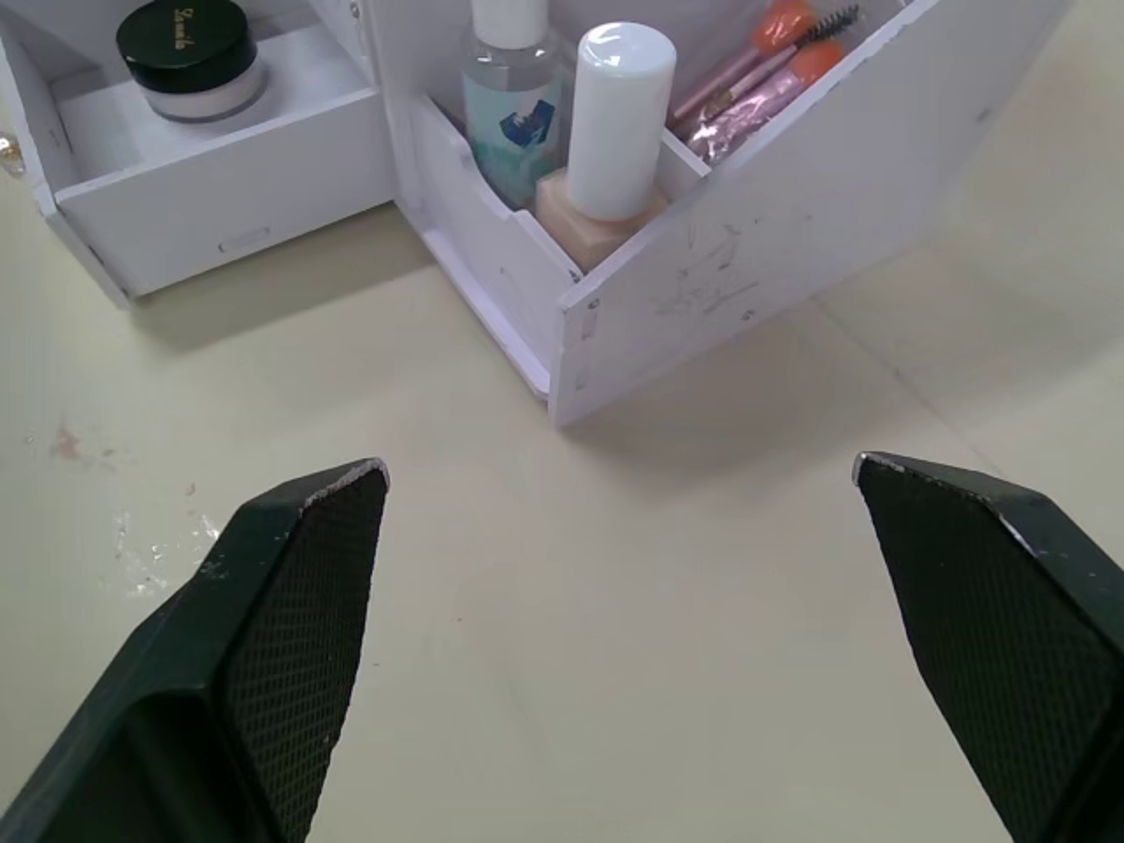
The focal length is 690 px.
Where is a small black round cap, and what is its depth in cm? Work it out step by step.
Location: (194, 44)
Edges: (118, 47), (255, 47)
Size in the image = 255 - 118 = 137 px
Physical size ≈ 5.2 cm
Distance = focal length × physical size / size in the image = 690 × 5.2 / 137 = 26.2 cm
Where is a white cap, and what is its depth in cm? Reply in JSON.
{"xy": [626, 60], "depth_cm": 16.3}
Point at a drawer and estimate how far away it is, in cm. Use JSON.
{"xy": [158, 201], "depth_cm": 23.5}
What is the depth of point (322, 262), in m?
0.28
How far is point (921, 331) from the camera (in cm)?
28.5
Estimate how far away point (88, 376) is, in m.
0.25
